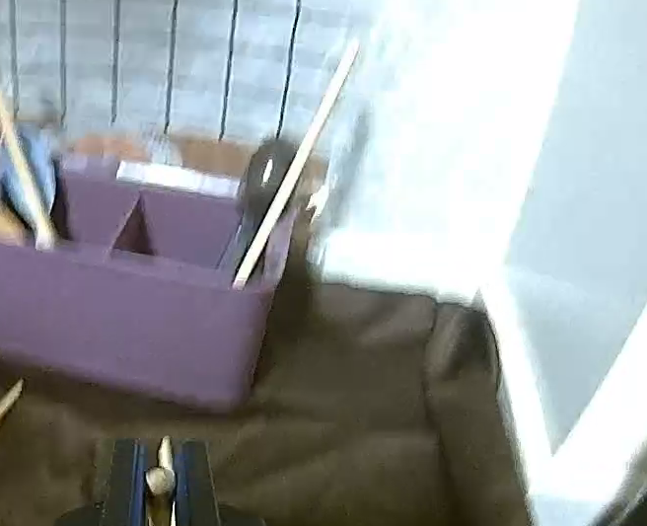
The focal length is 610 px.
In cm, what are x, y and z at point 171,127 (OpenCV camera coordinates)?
(-10.8, -10.0, 42.7)

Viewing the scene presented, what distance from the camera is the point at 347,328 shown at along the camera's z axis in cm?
44.0

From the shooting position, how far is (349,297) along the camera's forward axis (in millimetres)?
460

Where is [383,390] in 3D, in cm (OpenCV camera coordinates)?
(4.1, 8.2, 39.4)

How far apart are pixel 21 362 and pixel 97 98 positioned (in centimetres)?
20.0

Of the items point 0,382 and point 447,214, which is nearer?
point 0,382

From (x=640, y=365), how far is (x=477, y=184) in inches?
8.02

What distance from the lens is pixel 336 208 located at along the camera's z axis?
460mm

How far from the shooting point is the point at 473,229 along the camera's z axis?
1.525 ft

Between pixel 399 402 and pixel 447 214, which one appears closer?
pixel 399 402

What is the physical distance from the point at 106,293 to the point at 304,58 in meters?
0.207

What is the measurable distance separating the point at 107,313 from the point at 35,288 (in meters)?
0.045

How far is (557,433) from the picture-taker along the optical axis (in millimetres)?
321

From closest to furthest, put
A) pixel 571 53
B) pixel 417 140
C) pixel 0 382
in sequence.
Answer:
pixel 0 382 < pixel 571 53 < pixel 417 140

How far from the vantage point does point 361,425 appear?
1.197ft

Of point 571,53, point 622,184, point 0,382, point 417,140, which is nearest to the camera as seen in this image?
point 622,184

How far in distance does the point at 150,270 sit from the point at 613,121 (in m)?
0.274

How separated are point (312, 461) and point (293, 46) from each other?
0.265m

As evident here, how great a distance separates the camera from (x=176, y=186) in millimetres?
366

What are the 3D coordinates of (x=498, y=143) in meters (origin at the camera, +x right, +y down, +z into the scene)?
(0.131, -0.086, 0.426)

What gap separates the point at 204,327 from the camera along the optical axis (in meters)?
0.325

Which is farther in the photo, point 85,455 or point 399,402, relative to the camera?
point 399,402

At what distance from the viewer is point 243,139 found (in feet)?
1.414
